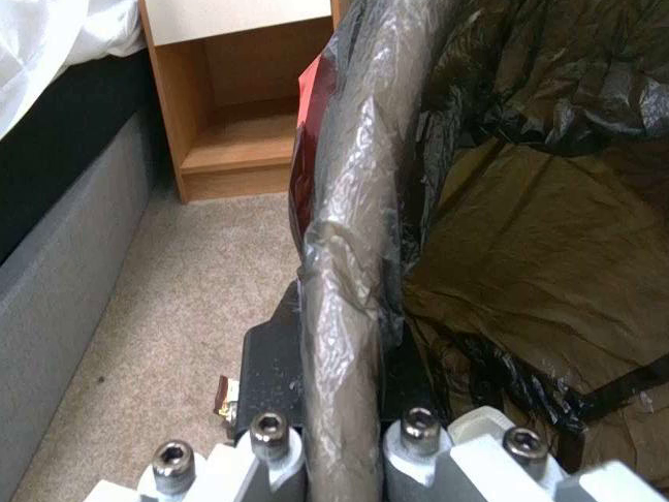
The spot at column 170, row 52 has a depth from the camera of 105cm.
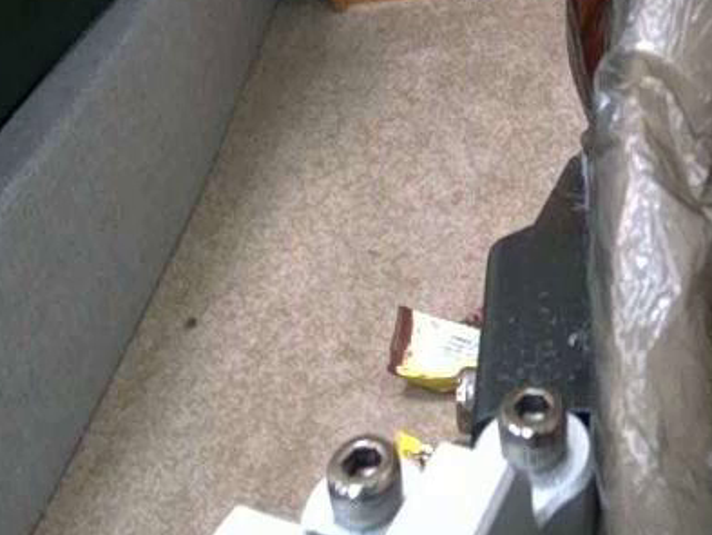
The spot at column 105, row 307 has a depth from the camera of 78cm.
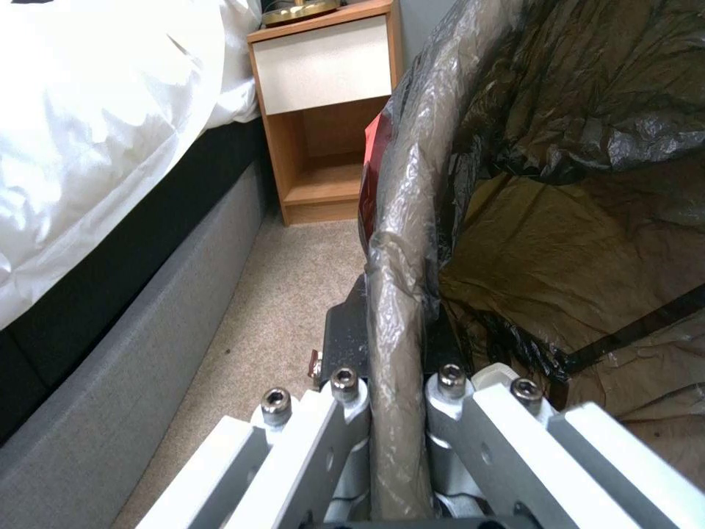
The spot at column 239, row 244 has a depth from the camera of 93cm.
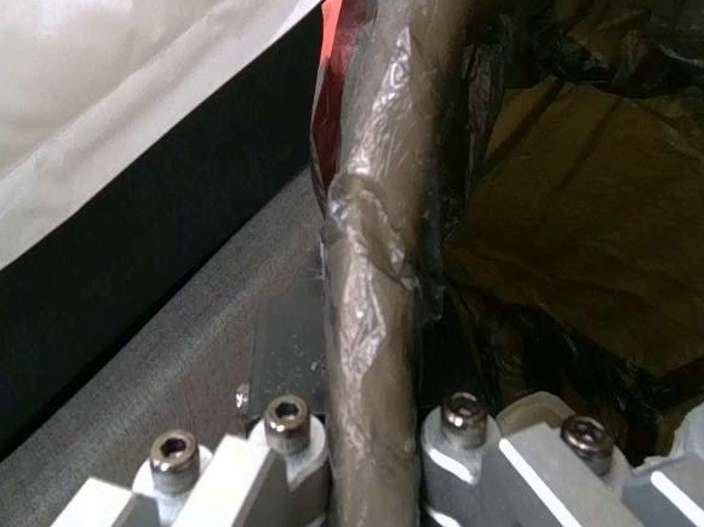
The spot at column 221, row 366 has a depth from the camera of 45cm.
